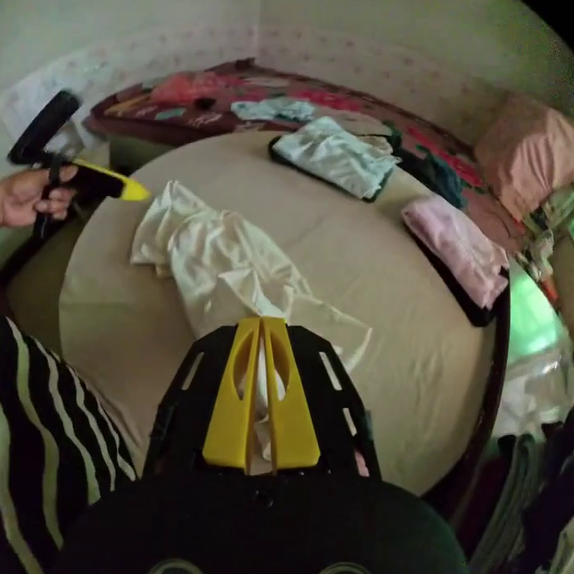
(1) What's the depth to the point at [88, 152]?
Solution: 45.7 inches
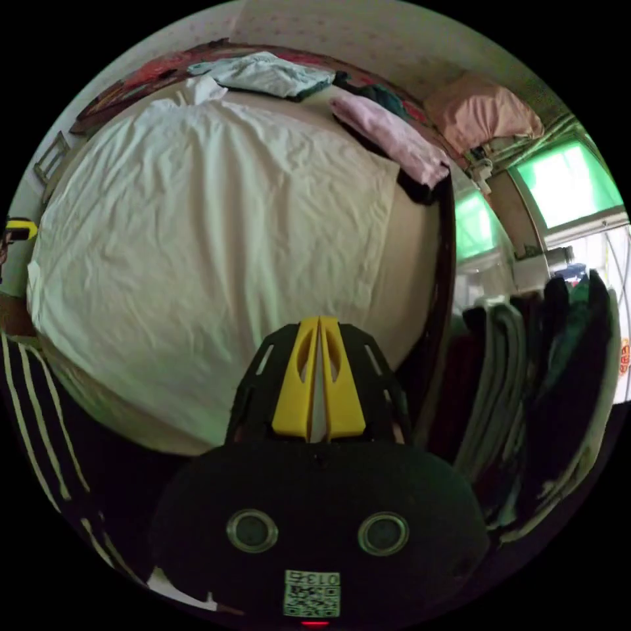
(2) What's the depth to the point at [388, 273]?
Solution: 10.8 inches
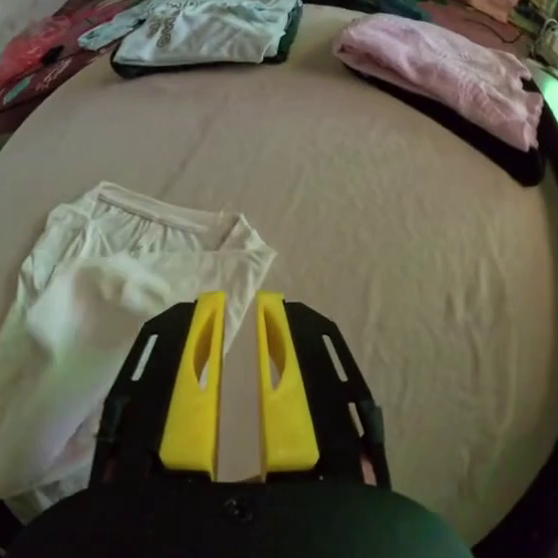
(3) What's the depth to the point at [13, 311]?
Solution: 10.2 inches
